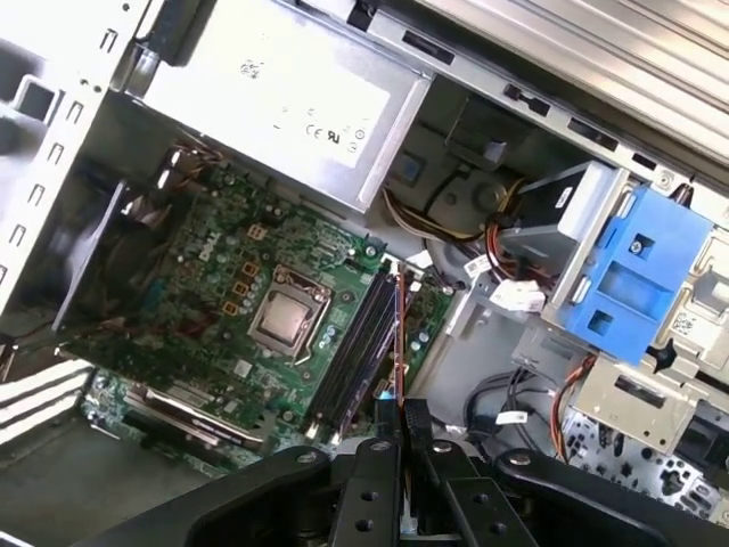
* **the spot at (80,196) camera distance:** 23.2 centimetres
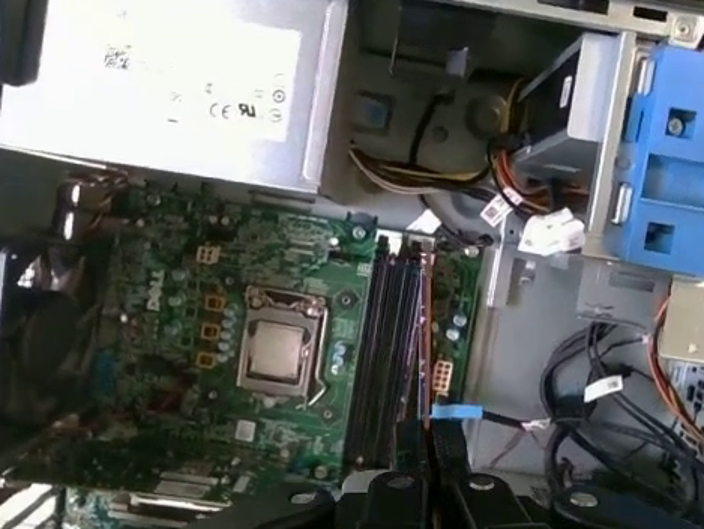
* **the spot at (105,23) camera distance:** 23.2 centimetres
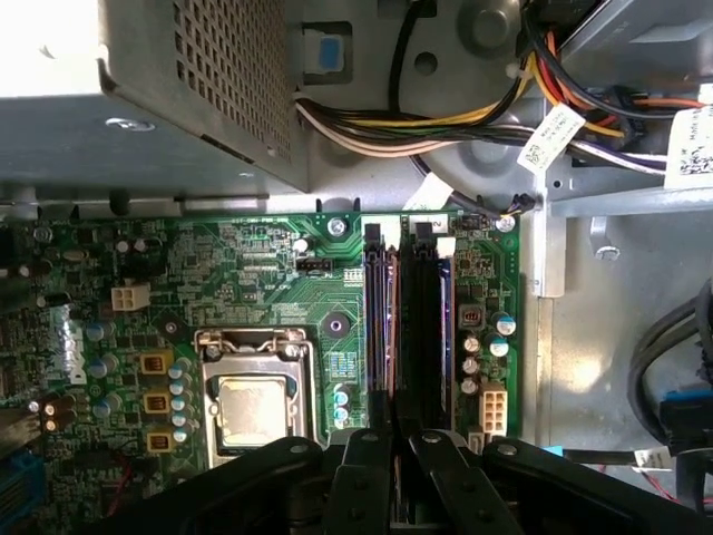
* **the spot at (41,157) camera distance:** 8.8 centimetres
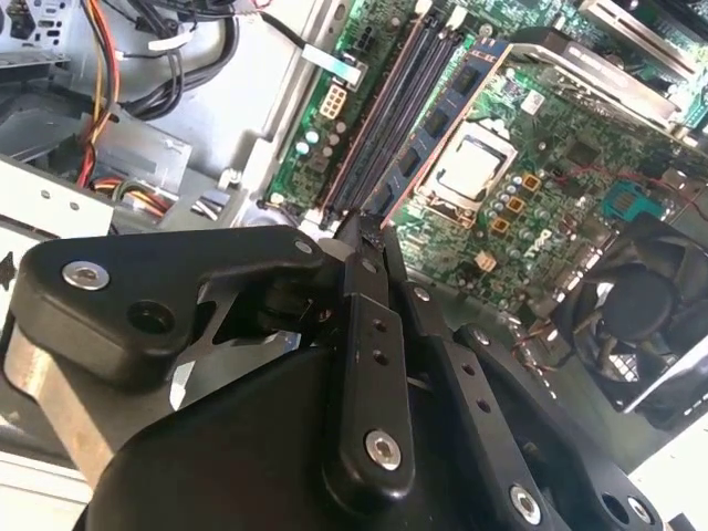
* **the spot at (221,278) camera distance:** 8.8 centimetres
